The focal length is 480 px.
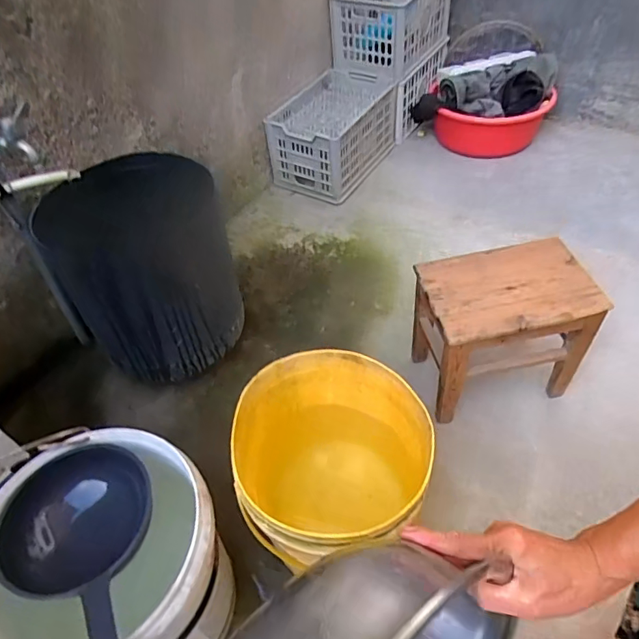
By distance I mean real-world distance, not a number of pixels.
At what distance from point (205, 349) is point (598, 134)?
66.74 inches

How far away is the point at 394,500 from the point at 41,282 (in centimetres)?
92.9

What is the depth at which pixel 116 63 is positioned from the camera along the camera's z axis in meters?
1.093

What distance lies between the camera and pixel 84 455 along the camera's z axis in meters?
0.724

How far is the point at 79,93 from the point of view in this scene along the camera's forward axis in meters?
1.057

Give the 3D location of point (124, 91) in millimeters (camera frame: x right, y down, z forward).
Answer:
(-458, -537, 1139)

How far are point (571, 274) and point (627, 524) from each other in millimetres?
702

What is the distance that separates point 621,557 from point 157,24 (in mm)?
1332

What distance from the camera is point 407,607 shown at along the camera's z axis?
1.062 ft

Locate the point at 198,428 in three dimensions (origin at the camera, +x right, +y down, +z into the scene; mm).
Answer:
(-280, 253, 1125)

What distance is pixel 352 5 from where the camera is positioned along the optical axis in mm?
1631

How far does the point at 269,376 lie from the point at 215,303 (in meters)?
0.364

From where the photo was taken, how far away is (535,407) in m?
1.169

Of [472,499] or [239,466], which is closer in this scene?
[239,466]

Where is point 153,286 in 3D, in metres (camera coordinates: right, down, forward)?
(-0.335, -0.066, 0.979)

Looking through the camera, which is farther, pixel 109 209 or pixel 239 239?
pixel 239 239

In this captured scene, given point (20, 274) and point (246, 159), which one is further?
point (246, 159)

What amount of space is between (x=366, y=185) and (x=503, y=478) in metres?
1.092

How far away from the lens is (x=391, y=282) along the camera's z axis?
1.489 m

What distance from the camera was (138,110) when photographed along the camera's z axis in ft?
3.904

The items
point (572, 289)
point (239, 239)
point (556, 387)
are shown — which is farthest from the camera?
point (239, 239)

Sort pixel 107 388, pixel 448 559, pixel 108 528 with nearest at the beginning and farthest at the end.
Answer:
pixel 448 559 → pixel 108 528 → pixel 107 388

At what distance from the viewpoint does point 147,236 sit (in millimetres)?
948
